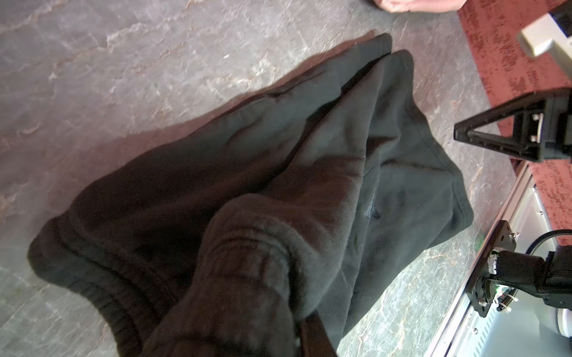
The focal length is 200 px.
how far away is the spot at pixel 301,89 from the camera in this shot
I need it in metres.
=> 0.233 m
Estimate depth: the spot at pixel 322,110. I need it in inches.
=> 9.9 in
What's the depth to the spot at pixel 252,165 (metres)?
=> 0.205 m
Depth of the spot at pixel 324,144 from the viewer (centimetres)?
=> 22.8 cm
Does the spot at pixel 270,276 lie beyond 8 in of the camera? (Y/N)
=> N
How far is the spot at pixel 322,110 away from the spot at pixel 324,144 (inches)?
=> 1.9 in
